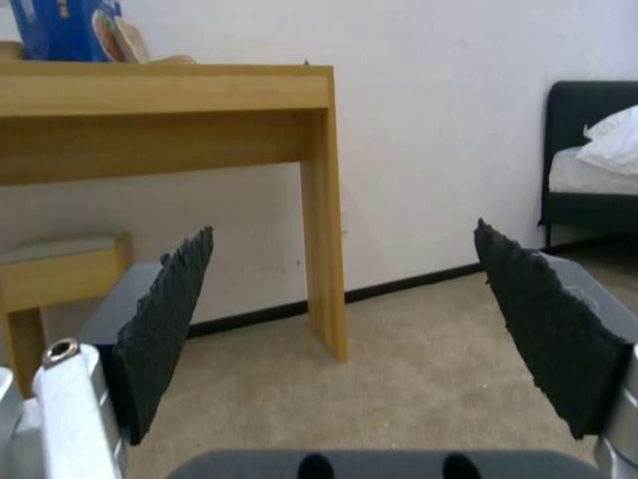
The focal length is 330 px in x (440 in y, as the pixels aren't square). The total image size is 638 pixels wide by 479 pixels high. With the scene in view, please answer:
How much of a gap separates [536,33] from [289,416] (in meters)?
2.121

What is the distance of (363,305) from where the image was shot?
1645 mm

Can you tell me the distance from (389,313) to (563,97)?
1537mm

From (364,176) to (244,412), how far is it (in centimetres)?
102.8

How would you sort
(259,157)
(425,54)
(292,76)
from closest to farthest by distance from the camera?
(292,76) < (259,157) < (425,54)

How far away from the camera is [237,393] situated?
3.459 feet

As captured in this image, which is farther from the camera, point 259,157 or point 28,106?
point 259,157

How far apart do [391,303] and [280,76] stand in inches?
39.01

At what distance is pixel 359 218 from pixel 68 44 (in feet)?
4.027

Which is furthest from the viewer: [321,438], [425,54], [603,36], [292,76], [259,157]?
[603,36]

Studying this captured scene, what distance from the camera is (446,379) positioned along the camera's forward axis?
1.035 m

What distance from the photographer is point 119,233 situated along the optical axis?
1.309 meters

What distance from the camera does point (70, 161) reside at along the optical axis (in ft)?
3.851

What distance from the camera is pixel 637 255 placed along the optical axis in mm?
1895

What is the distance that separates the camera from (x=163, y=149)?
1273mm

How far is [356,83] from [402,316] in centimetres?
86.9

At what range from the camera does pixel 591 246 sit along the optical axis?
83.55 inches

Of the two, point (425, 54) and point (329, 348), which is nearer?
point (329, 348)

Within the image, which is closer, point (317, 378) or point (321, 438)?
point (321, 438)

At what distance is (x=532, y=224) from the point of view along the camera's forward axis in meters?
2.036

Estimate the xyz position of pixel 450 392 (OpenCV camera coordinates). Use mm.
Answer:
(395, 349, 980)

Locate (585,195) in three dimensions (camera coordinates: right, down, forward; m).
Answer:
(1.516, -0.192, 1.831)

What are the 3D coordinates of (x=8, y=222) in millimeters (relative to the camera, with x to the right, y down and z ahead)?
(-1166, -49, 1190)
